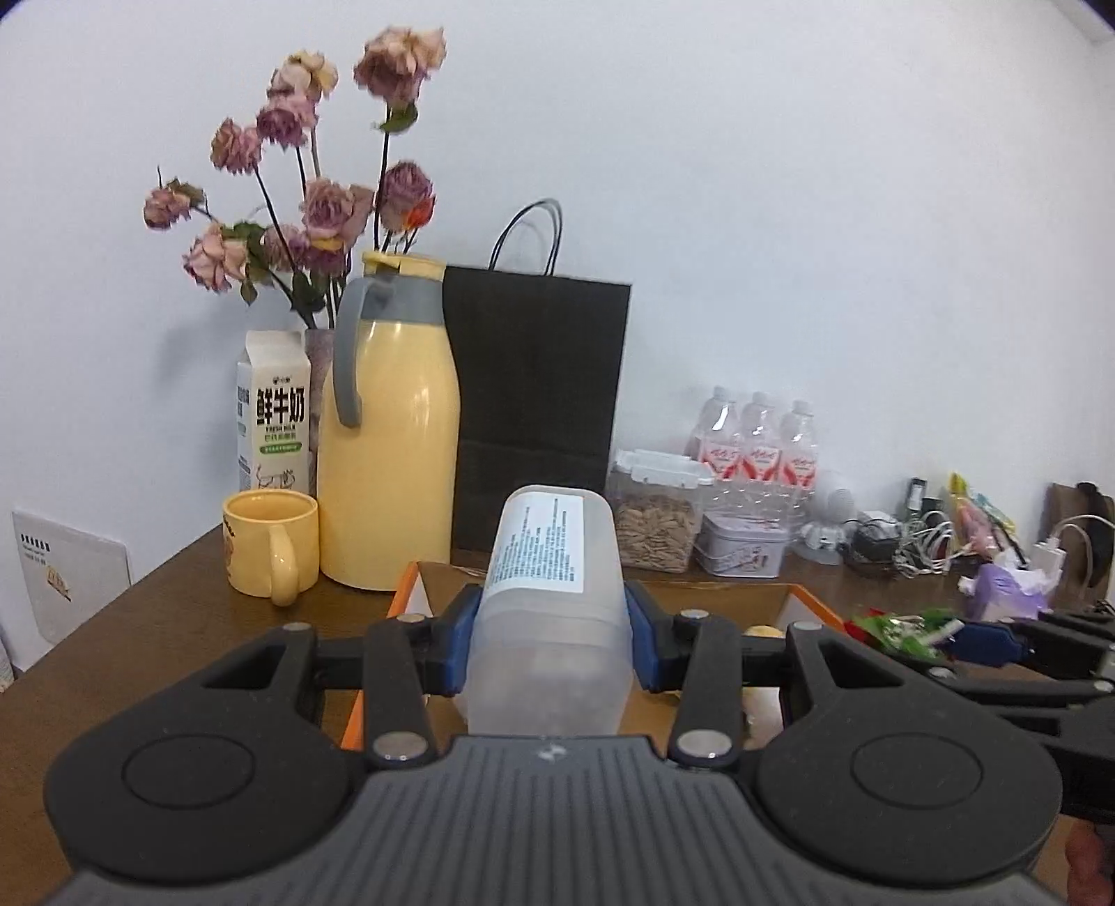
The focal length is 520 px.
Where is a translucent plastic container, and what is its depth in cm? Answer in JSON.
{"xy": [551, 633], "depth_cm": 11.8}
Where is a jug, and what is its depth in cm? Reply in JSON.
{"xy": [392, 398], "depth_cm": 43.4}
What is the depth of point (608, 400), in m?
0.582
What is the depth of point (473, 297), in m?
0.568
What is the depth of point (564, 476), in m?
0.602
